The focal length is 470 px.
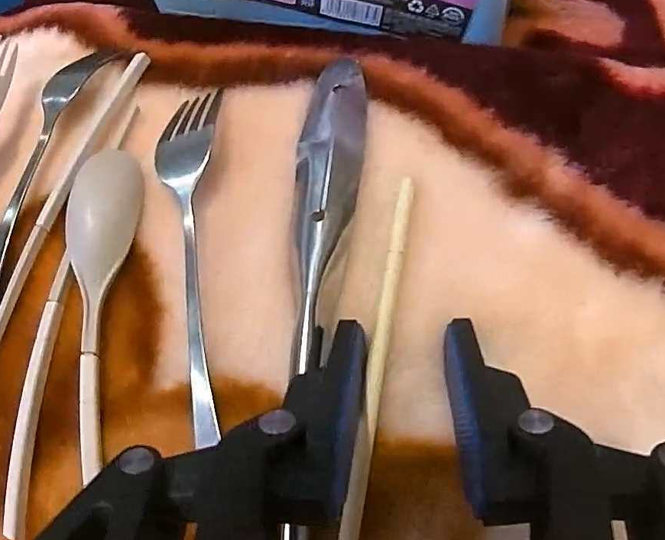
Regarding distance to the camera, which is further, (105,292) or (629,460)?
(105,292)

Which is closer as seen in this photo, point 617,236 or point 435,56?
point 617,236

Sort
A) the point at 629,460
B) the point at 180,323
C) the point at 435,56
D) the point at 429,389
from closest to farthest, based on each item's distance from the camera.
the point at 629,460, the point at 429,389, the point at 180,323, the point at 435,56

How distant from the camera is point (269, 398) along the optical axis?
0.13 m

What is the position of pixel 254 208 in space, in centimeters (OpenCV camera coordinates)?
(-2.5, -2.0, 15.0)

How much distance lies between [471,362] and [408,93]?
4.01 inches

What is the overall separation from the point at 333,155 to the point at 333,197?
0.64 inches

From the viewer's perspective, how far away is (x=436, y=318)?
4.96 inches

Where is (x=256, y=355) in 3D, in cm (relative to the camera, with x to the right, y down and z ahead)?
(-2.2, 2.4, 13.1)

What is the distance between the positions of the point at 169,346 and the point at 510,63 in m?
0.16

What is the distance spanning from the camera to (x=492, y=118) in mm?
147

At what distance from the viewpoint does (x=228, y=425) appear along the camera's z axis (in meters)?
0.12

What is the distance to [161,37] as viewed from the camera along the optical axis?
0.20 meters

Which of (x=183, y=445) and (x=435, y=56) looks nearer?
(x=183, y=445)

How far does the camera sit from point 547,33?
18.2cm

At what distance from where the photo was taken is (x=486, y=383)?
9.2cm

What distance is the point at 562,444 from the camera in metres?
0.07

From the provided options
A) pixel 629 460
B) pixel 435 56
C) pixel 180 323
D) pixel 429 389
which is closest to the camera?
pixel 629 460

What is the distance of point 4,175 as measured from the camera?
18.6 cm

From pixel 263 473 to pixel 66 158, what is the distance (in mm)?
170

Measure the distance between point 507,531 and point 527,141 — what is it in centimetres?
12.0

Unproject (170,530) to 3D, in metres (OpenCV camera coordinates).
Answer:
(-0.030, 0.047, 0.071)

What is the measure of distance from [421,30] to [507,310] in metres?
0.12
